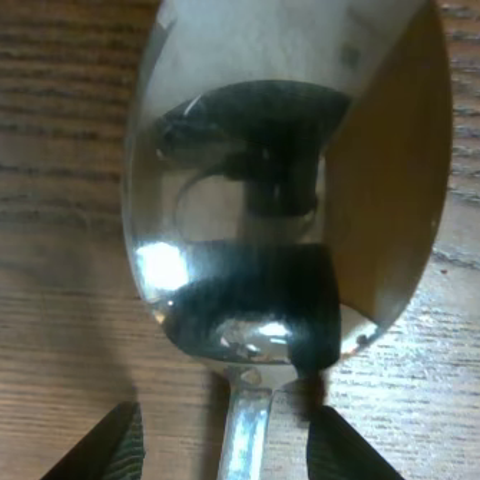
Prompt: How far is the spoon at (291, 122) laterally from where the fingertips are? Use cm.
Response: right: 1.0 centimeters

Prompt: What vertical jog, in the gripper's frame, puts the fingertips in line with the spoon? Use cm.
Response: up: 6.1 centimeters

Prompt: To line the hand up with the shiny metal handle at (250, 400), how far left or right, and how far up or down? Use cm.
Response: right: 0.6 centimeters, up: 0.7 centimeters

Prompt: Depth reading at the shiny metal handle? Use cm.
Response: 9.2 centimeters

